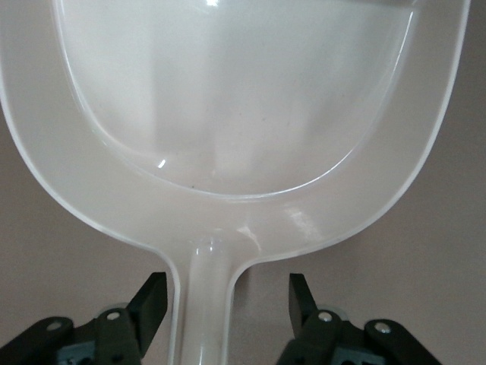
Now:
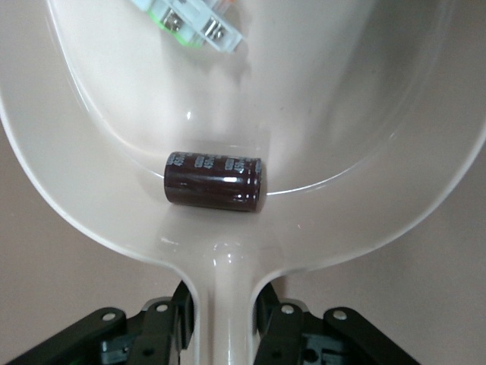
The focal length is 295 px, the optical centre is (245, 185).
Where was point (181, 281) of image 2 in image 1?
on the gripper
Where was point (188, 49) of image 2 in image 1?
out of view
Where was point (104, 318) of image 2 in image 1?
on the gripper
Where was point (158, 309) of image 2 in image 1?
on the gripper
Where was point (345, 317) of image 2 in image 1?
on the gripper
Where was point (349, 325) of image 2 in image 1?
on the gripper
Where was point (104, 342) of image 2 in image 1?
on the gripper
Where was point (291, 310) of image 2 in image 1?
on the gripper
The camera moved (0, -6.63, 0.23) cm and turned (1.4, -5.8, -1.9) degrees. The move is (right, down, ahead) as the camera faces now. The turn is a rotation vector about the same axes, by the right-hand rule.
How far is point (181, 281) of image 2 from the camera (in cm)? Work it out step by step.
Match in image 1: it moves with the camera, so can't triangulate
Depth ≈ 14.5 cm
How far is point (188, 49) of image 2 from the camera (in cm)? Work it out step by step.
Match in image 1: out of view, so can't triangulate
Depth ≈ 16.9 cm
